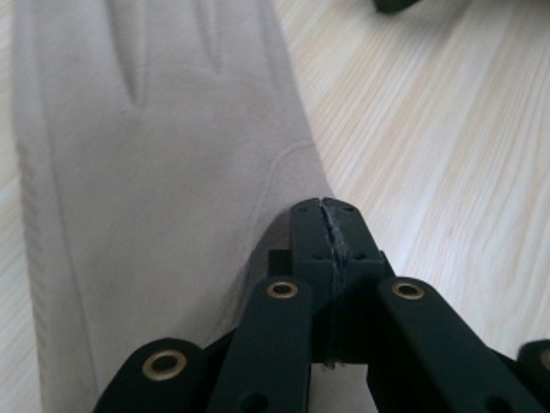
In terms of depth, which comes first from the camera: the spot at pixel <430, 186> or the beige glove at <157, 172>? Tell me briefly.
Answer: The nearer one is the beige glove at <157, 172>.
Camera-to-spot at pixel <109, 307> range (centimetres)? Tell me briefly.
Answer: Estimated at 9.3 cm.
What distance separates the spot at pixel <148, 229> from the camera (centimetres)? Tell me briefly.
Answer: 10.2 cm.
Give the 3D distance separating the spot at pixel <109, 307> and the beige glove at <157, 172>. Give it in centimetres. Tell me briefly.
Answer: Roughly 4.1 cm in a straight line.
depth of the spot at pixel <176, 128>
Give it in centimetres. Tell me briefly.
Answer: Depth: 12.5 cm.
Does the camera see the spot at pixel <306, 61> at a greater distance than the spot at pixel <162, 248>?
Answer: Yes.
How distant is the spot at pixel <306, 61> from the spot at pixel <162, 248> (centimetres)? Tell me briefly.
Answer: 10.5 cm or so.
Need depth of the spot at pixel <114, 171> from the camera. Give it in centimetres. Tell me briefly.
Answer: Looks like 11.0 cm.
